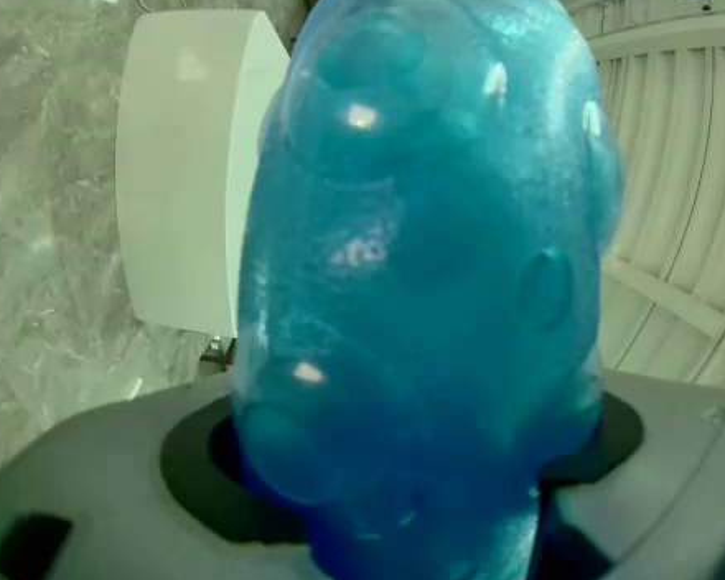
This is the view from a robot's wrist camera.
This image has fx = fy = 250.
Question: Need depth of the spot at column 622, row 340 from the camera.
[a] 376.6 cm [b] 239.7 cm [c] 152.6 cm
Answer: c

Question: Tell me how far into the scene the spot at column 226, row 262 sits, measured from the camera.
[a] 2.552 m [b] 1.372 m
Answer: b

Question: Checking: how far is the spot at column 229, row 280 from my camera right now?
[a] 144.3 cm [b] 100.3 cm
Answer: a

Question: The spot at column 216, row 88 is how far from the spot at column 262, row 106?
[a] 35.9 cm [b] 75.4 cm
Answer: a

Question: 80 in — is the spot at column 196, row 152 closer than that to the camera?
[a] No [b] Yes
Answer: b

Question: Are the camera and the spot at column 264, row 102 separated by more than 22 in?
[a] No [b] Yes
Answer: b

